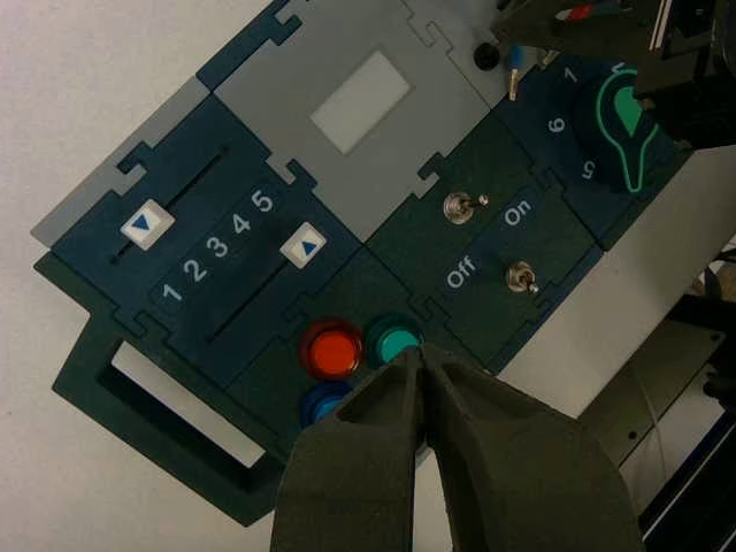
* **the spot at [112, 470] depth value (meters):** 0.325
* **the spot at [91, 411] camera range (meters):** 0.234
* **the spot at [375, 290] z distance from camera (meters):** 0.260
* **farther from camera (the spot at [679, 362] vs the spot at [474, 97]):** spot at [679, 362]
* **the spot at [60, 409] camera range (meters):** 0.314
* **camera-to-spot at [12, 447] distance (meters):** 0.310
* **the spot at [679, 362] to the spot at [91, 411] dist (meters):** 0.610
